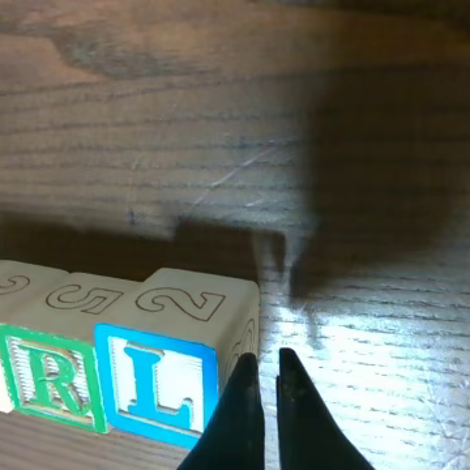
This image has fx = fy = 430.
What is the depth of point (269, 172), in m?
0.101
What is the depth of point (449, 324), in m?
0.101
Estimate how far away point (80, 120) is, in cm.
11.2
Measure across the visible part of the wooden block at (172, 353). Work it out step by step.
Real span ~ 4.1 cm
Endpoints: (158, 439), (186, 272)
Span in the image = sqrt((186 - 158)**2 + (439 - 272)**2) = 169 px
